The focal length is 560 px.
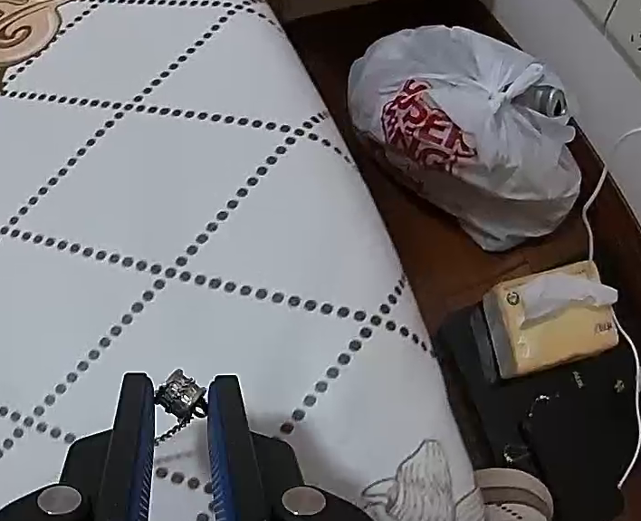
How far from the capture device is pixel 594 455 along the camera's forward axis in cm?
53.3

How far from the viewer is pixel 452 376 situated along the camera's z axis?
588 mm

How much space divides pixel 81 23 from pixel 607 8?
0.524 m

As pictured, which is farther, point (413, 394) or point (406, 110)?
point (406, 110)

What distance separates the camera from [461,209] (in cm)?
59.4

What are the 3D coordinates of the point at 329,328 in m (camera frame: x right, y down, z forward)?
(0.003, 0.019, 0.157)

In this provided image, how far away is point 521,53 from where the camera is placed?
54.3 centimetres

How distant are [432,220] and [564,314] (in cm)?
19.7

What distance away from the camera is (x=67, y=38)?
0.656 ft

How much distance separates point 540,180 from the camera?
552mm

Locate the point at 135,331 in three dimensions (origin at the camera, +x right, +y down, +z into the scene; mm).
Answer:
(-53, 21, 155)

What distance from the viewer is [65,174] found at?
0.174 meters

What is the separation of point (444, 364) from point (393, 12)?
478 millimetres

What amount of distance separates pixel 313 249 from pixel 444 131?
376 mm

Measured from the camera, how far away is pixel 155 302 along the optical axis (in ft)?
0.519

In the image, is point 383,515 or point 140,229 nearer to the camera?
point 383,515
